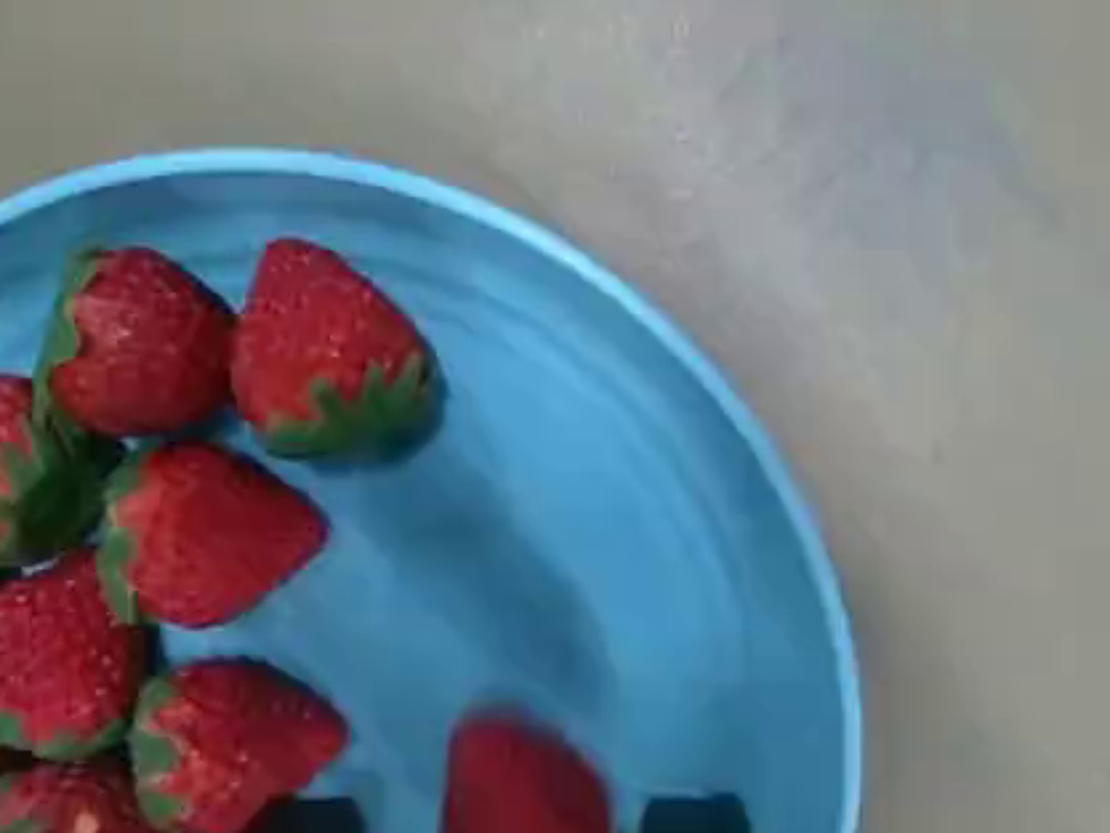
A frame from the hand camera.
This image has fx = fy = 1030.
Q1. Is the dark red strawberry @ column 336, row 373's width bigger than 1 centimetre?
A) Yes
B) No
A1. A

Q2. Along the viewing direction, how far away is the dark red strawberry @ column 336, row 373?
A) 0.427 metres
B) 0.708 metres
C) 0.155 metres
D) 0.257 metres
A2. C

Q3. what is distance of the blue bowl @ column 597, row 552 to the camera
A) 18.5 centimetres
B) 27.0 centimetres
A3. A

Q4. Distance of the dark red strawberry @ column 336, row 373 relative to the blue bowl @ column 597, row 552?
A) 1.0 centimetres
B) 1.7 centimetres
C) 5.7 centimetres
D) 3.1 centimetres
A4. C

